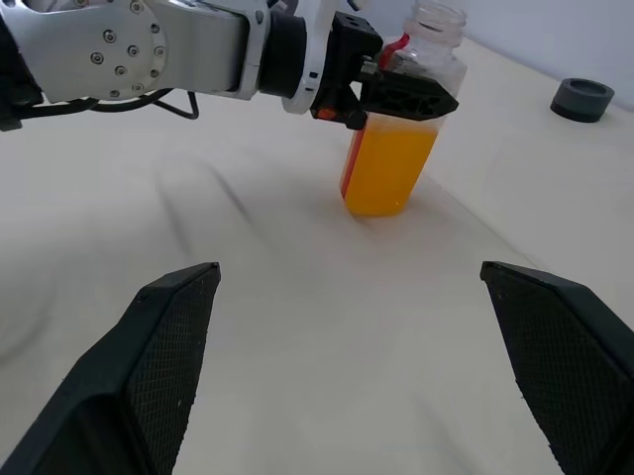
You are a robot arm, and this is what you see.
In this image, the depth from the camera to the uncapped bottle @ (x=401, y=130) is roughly 29.6 centimeters.
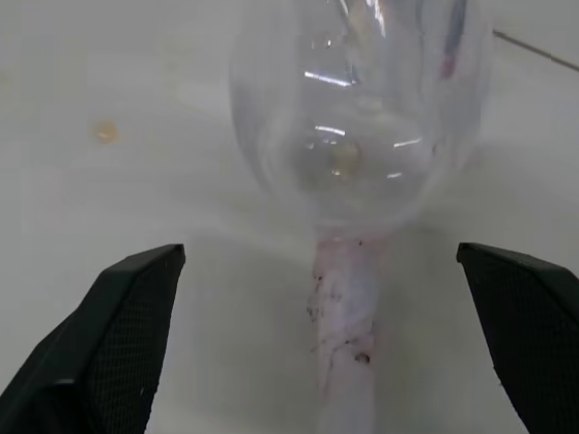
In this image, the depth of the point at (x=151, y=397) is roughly 7.7 centimeters.
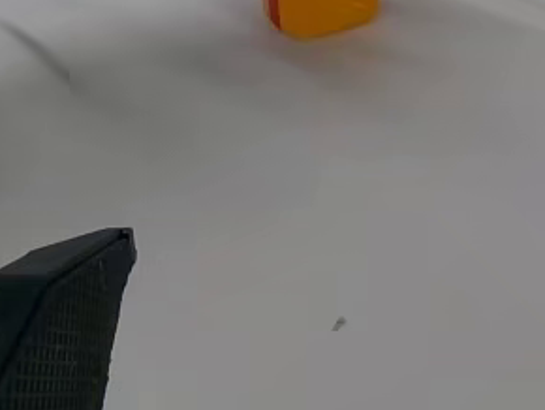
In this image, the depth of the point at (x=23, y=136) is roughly 33.1 centimeters.
